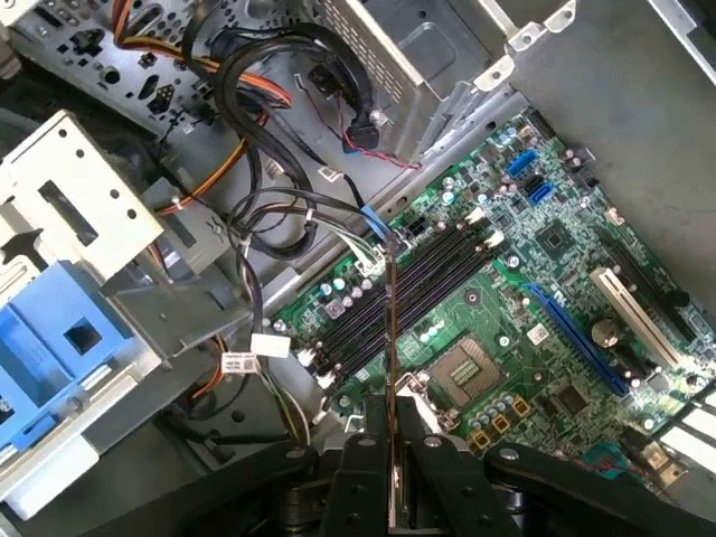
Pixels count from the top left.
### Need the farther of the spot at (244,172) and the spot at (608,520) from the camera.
spot at (244,172)

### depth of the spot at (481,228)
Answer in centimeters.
29.7

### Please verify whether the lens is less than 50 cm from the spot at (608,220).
Yes.

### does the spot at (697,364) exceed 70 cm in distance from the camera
No.

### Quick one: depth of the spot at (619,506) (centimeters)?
8.7

